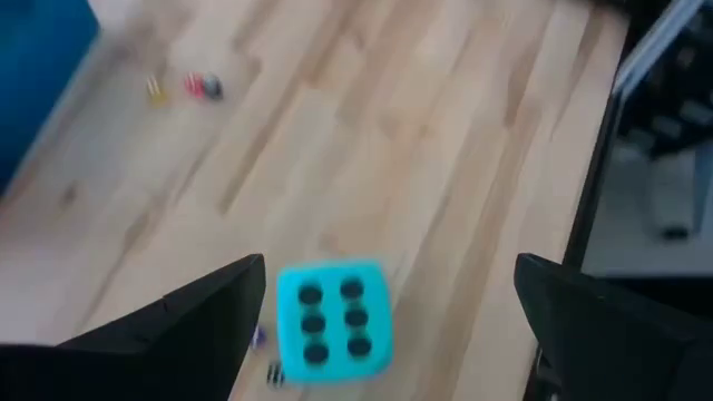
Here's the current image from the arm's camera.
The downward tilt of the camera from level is 74°.
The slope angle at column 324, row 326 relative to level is 1°.
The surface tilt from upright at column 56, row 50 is 5°.
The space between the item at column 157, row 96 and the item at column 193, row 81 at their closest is 2.0 cm.
